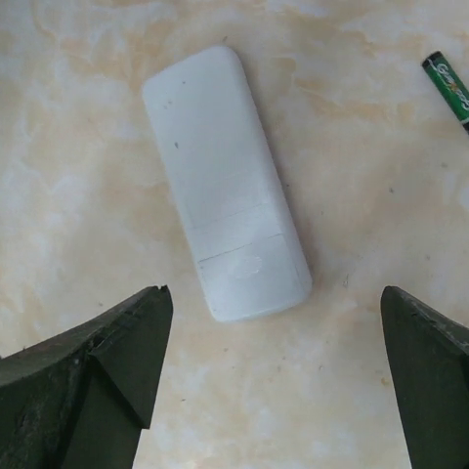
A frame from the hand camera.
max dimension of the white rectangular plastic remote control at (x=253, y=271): 132 millimeters
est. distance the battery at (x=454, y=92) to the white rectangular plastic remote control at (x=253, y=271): 122 millimeters
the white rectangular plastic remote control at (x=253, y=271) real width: 53 millimeters
